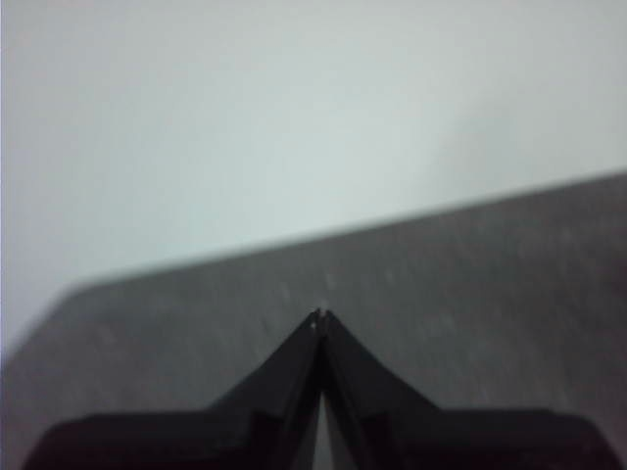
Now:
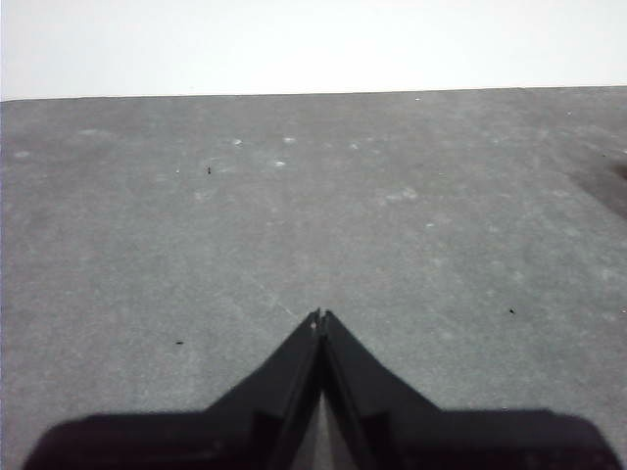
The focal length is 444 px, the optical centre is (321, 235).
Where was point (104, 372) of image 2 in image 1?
out of view
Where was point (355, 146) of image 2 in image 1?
[391, 280]
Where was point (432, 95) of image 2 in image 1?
[455, 213]
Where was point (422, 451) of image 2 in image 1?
on the gripper
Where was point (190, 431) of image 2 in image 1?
on the gripper
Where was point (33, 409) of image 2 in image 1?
out of view
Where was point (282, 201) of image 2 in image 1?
hidden
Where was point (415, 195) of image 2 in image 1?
[454, 326]
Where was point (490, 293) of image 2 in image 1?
hidden
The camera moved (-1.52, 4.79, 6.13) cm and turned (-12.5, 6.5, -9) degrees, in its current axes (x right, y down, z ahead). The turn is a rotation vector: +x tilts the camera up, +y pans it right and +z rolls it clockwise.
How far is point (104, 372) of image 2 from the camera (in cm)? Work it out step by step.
In image 1: out of view, so can't triangulate
Estimated depth ≈ 25.4 cm
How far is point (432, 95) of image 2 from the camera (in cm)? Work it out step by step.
In image 1: (455, 213)
Lens distortion: small
Corrected for the turn = (455, 213) rotated by (12.5, -6.5, 9) degrees = (414, 133)
Shift in y = 133 - 95 = 38 px
Pixels from centre = 133 - 235 = -102 px
Depth = (focal length × move down - pixels from centre × move ahead) / shift = (444 × 4.79 - (-102) × 6.13) / 38 = (2126.76 - (-625.26)) / 38 = 2752.02 / 38 = 72.4 cm
